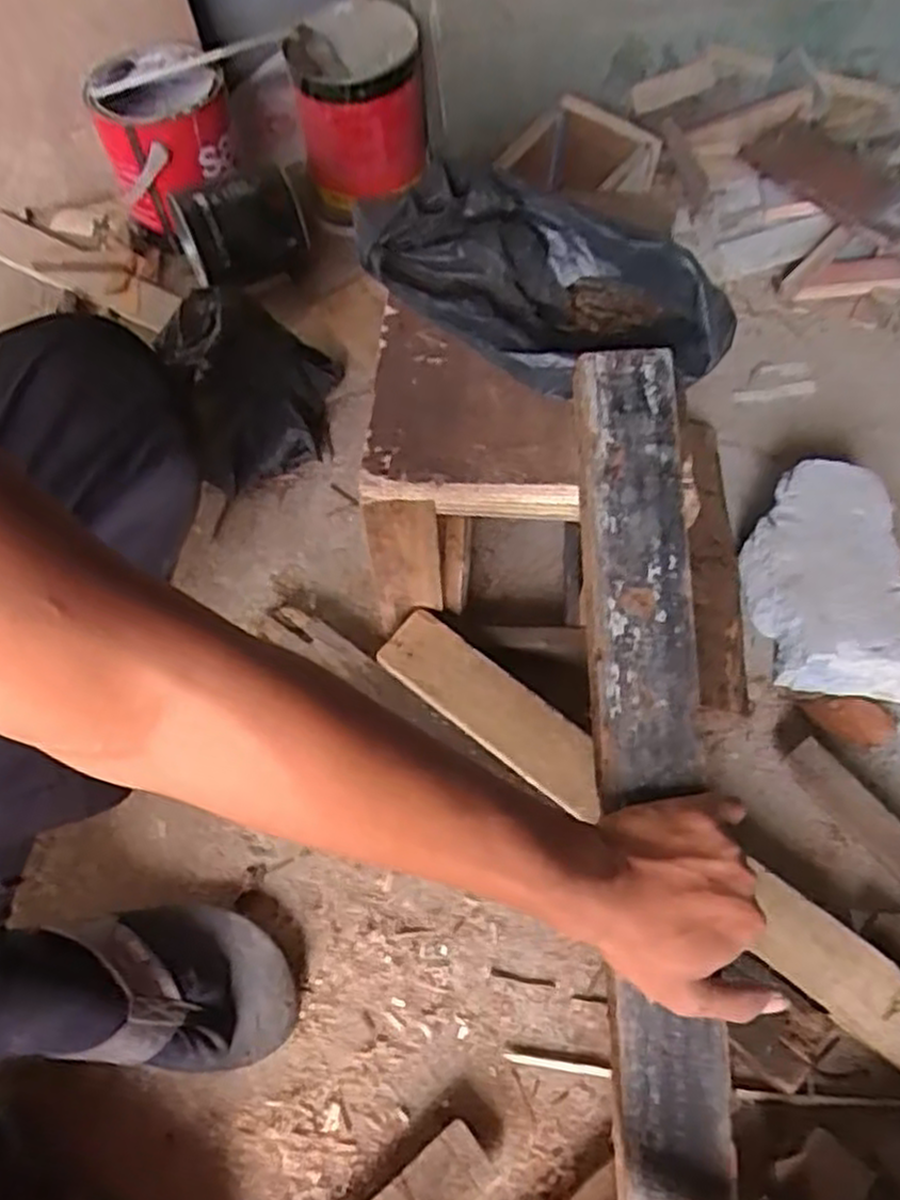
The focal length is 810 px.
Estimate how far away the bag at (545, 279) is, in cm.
56.0
